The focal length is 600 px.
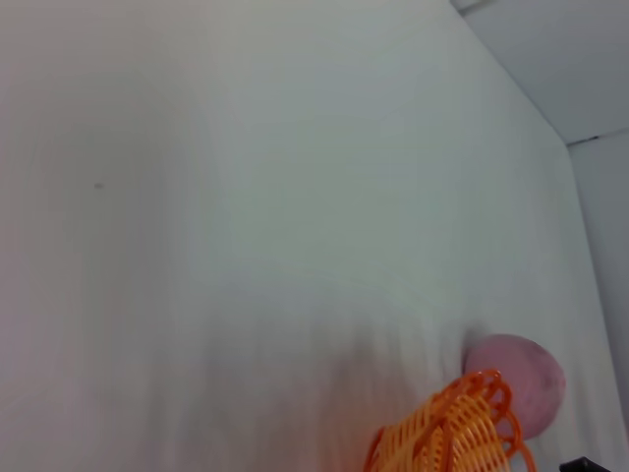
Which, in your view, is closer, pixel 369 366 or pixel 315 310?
pixel 315 310

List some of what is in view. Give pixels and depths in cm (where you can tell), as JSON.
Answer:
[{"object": "basket", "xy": [456, 434]}, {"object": "peach", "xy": [518, 382], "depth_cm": 33.7}]

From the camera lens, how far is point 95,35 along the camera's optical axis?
185mm

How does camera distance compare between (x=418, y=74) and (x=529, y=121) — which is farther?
(x=529, y=121)

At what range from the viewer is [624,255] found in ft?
2.47

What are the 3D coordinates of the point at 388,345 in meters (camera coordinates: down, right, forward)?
(0.052, 0.040, 0.293)

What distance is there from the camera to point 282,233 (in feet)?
0.79

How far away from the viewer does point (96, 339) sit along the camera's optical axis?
6.40 inches

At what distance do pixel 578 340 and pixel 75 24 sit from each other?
58.4 centimetres

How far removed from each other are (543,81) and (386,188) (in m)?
0.39

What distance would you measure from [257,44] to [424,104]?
178 mm

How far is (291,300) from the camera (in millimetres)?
237

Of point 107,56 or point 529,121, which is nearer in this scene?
point 107,56

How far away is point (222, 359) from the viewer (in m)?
0.20

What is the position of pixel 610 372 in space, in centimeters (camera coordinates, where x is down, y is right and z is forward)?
(15.9, 36.1, 72.0)

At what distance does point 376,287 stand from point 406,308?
0.101 feet

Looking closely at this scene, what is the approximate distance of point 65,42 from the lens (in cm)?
17.6

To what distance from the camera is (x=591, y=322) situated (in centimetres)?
69.1
